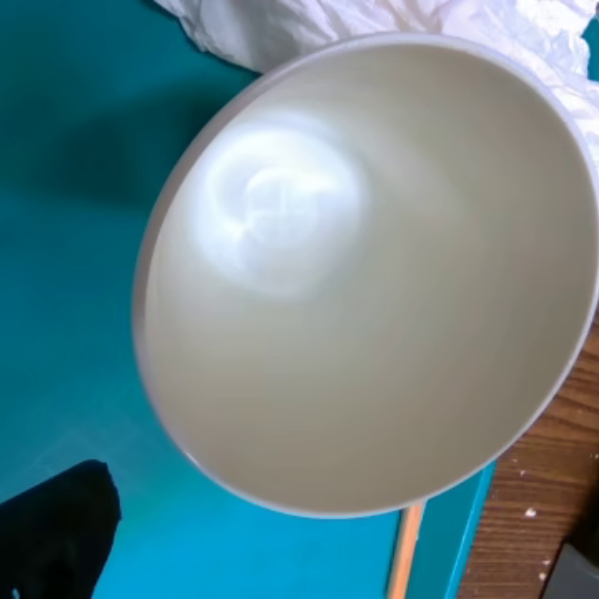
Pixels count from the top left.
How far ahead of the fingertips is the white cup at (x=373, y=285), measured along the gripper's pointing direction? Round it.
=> 2 in
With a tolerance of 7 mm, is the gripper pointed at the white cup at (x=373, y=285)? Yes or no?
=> no
